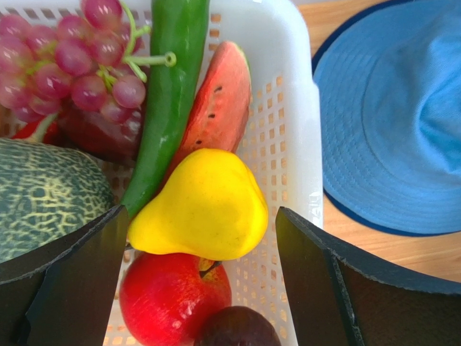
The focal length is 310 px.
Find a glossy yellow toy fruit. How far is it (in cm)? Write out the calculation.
Pixel: (202, 220)
Endpoints: (178, 252), (248, 168)
Apparent size = sqrt((248 - 178)**2 + (252 - 168)**2) = 109 px
Actual size ~ 5.8 cm
Depth = focal length * actual size / apparent size = 310 * 5.8 / 109 = 16.5 cm
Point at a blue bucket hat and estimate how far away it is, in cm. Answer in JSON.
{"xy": [409, 65], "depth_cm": 20.2}
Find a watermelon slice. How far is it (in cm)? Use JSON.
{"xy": [219, 112], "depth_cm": 19.7}
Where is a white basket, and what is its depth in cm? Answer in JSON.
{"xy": [262, 24], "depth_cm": 18.9}
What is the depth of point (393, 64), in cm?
21.9
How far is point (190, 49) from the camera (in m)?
0.168
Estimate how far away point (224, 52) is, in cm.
19.2
